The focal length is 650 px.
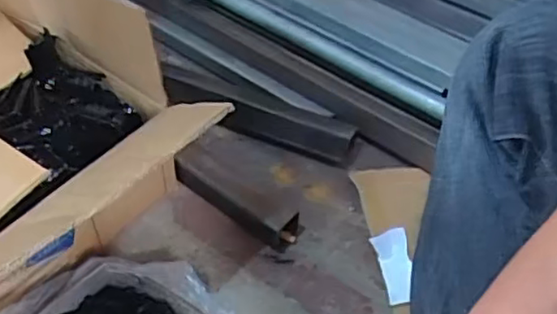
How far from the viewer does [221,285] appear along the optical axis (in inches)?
27.50

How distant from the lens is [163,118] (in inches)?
25.59

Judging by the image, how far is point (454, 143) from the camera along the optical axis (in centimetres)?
47.1

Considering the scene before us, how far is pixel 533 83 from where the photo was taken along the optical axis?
420mm

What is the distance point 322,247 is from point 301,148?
14.1 centimetres

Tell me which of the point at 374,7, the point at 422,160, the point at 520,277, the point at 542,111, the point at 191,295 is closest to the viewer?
the point at 520,277

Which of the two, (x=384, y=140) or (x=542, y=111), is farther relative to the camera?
(x=384, y=140)

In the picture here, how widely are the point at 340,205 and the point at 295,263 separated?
100 millimetres

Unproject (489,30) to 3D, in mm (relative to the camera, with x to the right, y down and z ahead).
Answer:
(142, -85, 445)

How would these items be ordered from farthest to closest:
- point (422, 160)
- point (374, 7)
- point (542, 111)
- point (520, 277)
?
point (374, 7), point (422, 160), point (542, 111), point (520, 277)

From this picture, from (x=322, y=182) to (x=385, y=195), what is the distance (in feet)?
0.26

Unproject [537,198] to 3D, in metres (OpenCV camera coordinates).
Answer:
(0.166, 0.027, 0.422)

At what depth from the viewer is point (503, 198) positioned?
43.6cm

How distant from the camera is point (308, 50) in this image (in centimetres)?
91.0

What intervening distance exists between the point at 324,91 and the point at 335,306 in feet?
0.98

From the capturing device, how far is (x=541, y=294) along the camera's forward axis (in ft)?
1.13

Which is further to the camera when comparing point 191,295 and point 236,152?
point 236,152

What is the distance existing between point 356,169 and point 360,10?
0.843 feet

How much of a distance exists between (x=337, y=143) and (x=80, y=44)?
1.090 ft

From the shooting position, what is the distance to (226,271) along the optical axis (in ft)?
2.41

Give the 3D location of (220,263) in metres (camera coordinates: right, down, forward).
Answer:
(-0.067, 0.123, 0.740)

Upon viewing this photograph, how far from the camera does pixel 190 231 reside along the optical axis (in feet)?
2.49

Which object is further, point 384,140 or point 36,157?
point 384,140
